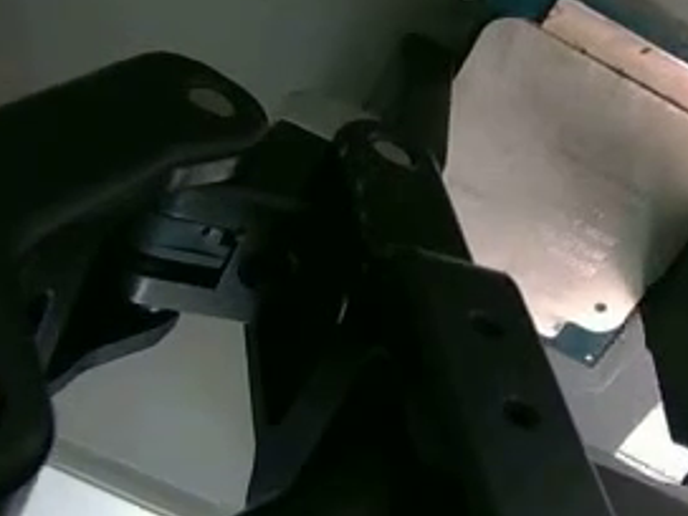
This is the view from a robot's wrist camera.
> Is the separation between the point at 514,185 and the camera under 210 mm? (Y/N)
Y.
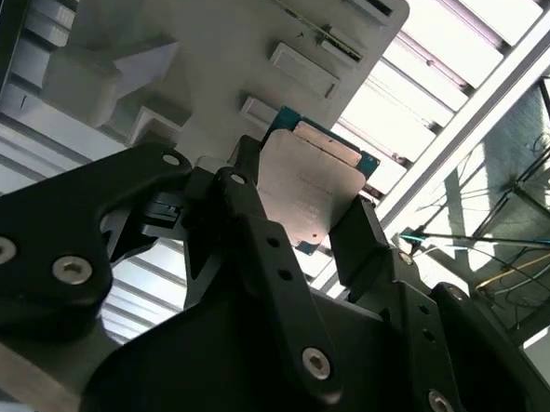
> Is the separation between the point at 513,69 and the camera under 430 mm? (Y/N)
Y.
